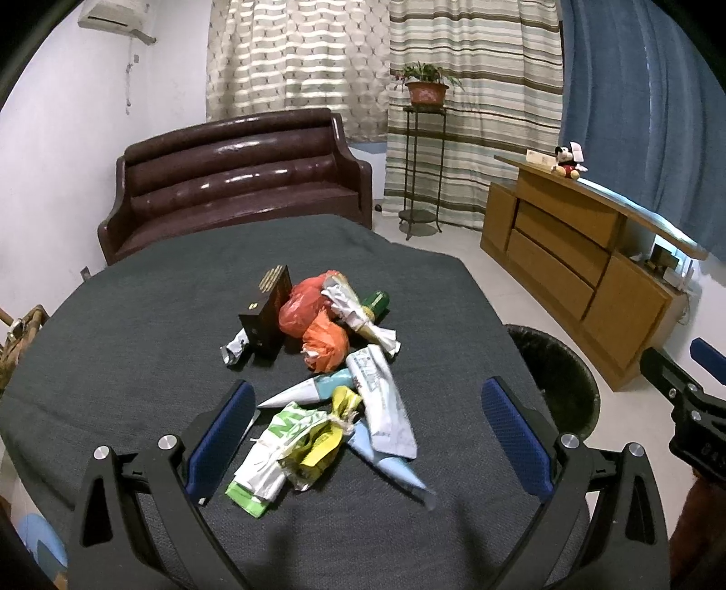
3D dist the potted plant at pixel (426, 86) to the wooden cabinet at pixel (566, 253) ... 124 cm
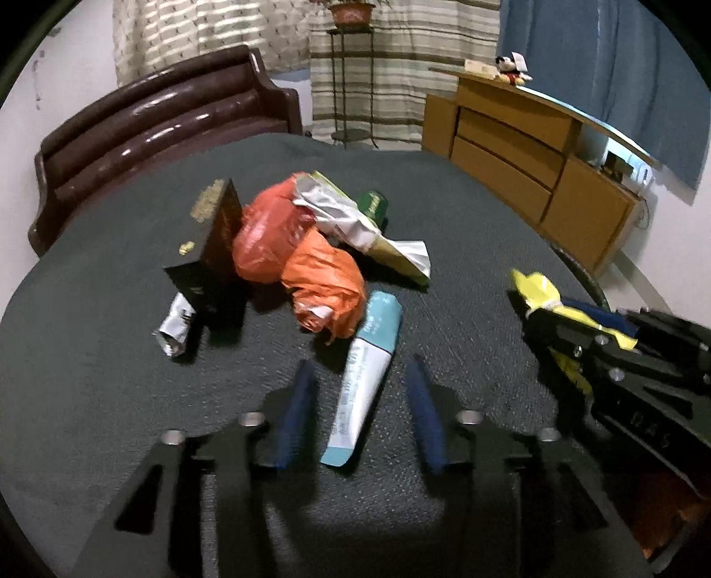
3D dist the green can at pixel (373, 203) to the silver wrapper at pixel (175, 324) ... 14 cm
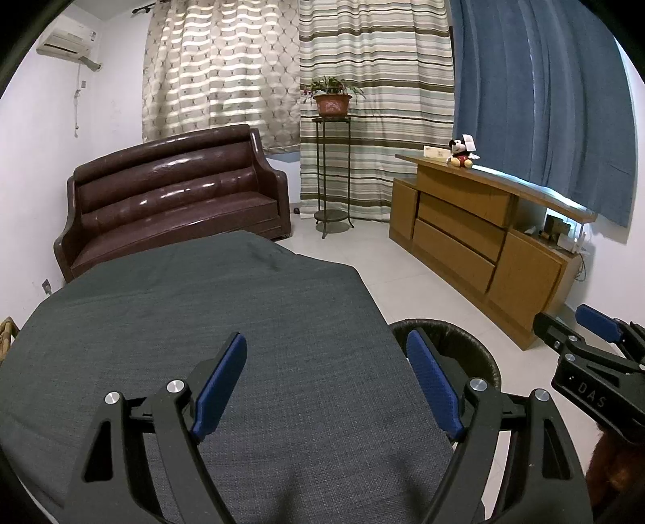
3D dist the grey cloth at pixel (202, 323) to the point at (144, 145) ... 206 cm
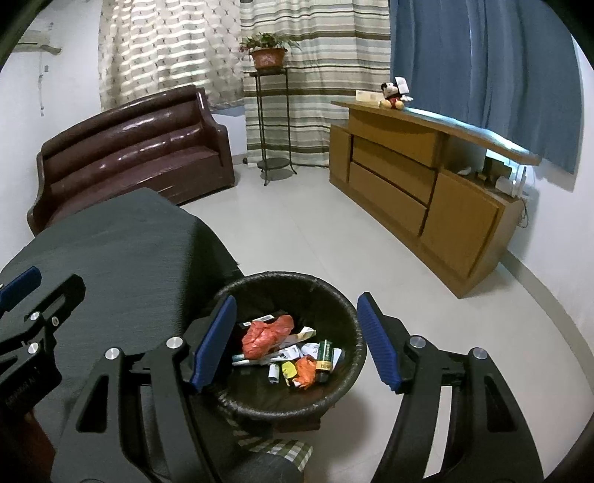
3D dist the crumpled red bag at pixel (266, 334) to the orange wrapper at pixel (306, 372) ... 8 cm
